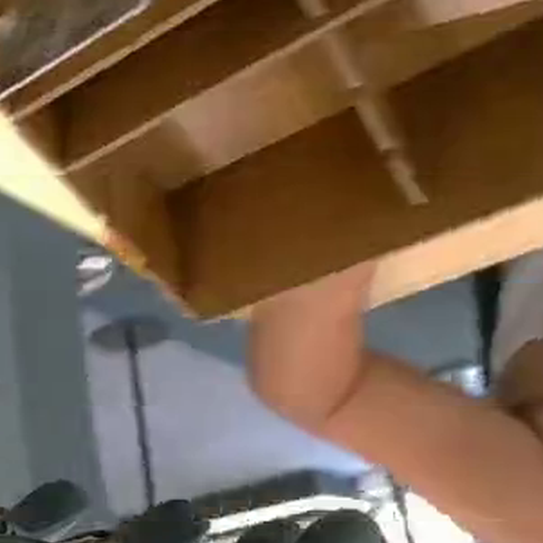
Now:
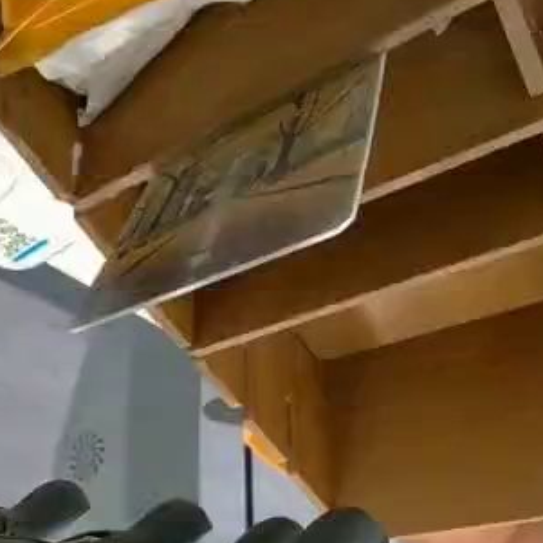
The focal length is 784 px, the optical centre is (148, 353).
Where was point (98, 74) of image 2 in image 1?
out of view
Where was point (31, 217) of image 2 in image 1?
out of view
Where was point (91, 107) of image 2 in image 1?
out of view
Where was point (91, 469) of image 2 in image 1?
out of view
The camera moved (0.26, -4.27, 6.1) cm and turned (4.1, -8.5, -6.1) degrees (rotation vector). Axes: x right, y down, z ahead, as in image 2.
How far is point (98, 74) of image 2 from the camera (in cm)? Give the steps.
Same point in image 1: out of view, so can't triangulate
Depth by eye: about 18.9 cm
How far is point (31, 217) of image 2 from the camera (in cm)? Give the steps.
Same point in image 1: out of view, so can't triangulate
Depth by eye: about 27.8 cm
